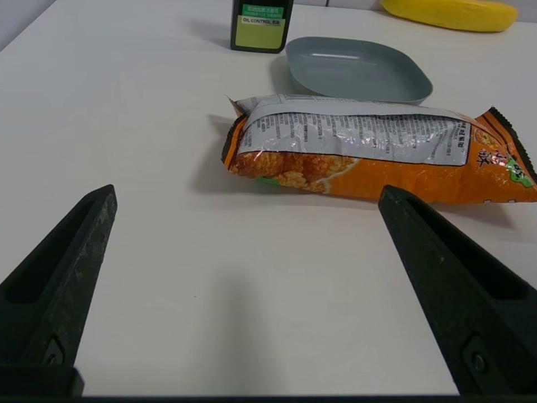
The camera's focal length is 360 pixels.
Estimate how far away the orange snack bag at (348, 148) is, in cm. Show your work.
Actual span ≈ 21.1 cm
Edges: (225, 140), (530, 160)
Span in pixels = √((530 − 225)² + (160 − 140)²) = 306 px
Distance = focal length × actual span / span in pixels = 360 × 21.1 / 306 = 24.8 cm
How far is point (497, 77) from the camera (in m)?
0.406
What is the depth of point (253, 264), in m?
0.212
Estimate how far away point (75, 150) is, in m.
0.278
